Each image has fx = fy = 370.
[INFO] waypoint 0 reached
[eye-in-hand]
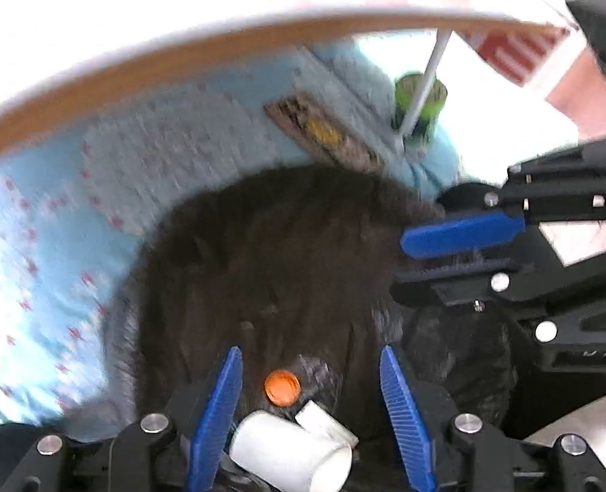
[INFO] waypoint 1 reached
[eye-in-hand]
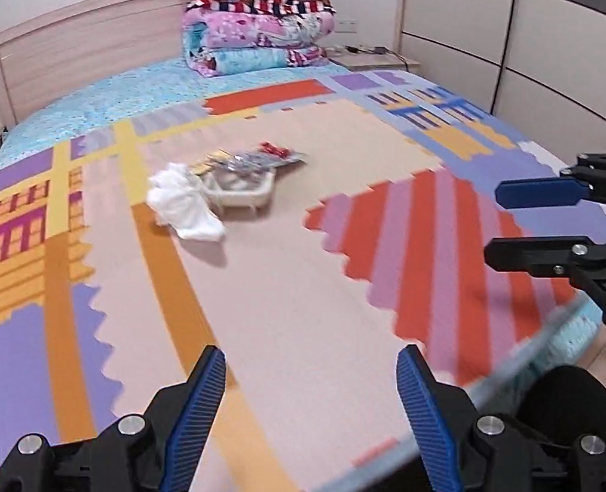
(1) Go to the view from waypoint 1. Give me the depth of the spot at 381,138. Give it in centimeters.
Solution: That's 40.0 cm.
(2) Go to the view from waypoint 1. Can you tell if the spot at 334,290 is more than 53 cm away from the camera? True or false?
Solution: false
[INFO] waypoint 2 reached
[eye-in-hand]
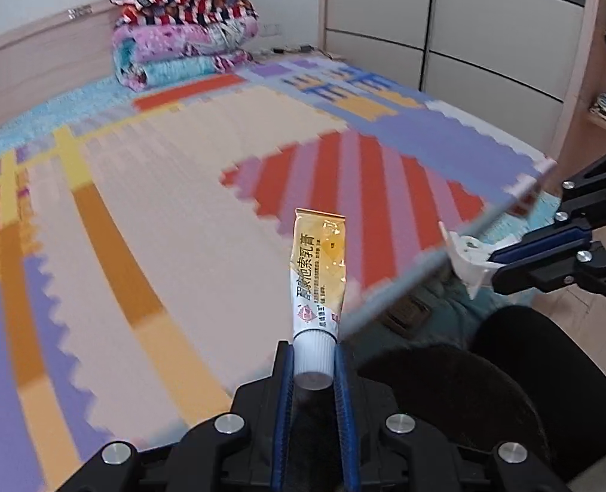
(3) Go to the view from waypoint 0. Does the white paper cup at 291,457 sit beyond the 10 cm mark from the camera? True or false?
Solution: true
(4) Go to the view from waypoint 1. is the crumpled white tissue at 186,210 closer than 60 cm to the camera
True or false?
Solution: true
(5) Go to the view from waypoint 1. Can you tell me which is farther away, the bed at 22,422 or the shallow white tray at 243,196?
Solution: the shallow white tray
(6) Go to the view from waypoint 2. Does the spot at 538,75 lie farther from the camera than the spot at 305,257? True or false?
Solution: true
